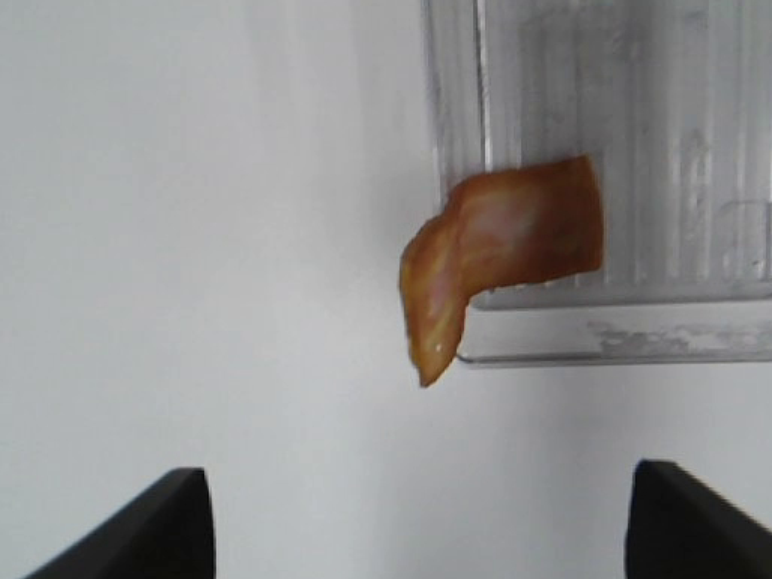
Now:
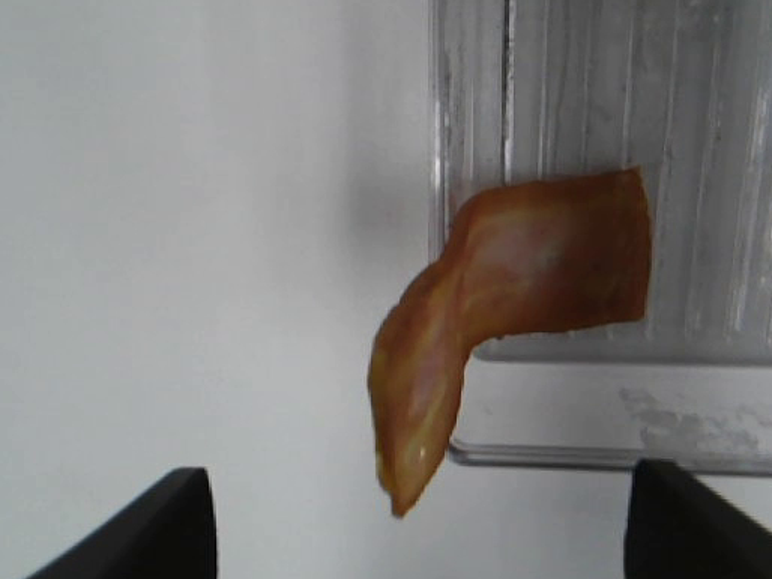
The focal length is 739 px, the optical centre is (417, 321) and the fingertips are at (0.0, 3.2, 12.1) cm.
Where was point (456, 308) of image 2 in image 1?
[457, 256]
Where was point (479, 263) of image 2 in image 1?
[472, 231]
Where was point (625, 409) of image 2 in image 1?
[590, 332]
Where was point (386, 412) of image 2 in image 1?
[413, 306]
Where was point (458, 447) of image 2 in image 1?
[465, 357]
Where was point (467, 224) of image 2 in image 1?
[461, 198]
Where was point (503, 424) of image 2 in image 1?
[498, 345]
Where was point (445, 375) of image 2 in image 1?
[451, 298]
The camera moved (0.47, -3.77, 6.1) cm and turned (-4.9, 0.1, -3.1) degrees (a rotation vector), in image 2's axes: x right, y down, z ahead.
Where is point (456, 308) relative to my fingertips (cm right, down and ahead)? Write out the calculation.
Match in image 1: (457, 256)
Lens distortion: small
With the camera's turn undone = (457, 256) rotated by (4.9, -0.1, 3.1) degrees = (461, 194)
Shift in y = 194 − 308 = -114 px
Pixels from centre = 194 − 321 = -127 px
Depth = (focal length × move down − pixels from centre × move ahead) / shift = (739 × (-3.77) − (-127) × 6.1) / (-114) = (-2786.03 − (-774.7)) / (-114) = -2011.33 / (-114) = 17.6 cm
Right of the camera = (x − centre x) × depth / focal length = (456 − 417) × 17.6 / 739 = 0.9 cm
Down from the camera = (y − centre y) × depth / focal length = (308 − 321) × 17.6 / 739 = -0.3 cm
From the fingertips = (right, down, depth) − fingertips = (0.9, -0.3, 17.6) − (0.0, 3.2, 12.1) = (0.9, -3.5, 5.5) cm
Is that point where the fingertips would close? no
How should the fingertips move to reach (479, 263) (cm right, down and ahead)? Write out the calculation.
Match in image 1: (472, 231)
Lens distortion: small
With the camera's turn undone = (472, 231) rotated by (4.9, -0.1, 3.1) degrees = (478, 169)
Shift in y = 169 − 263 = -94 px
Pixels from centre = 169 − 321 = -152 px
Depth = (focal length × move down − pixels from centre × move ahead) / shift = (739 × (-3.77) − (-152) × 6.1) / (-94) = (-2786.03 − (-927.2)) / (-94) = -1858.83 / (-94) = 19.8 cm
Right of the camera = (x − centre x) × depth / focal length = (479 − 417) × 19.8 / 739 = 1.7 cm
Down from the camera = (y − centre y) × depth / focal length = (263 − 321) × 19.8 / 739 = -1.6 cm
From the fingertips = (right, down, depth) − fingertips = (1.7, -1.6, 19.8) − (0.0, 3.2, 12.1) = (1.7, -4.8, 7.7) cm
Is that point where the fingertips would close? no
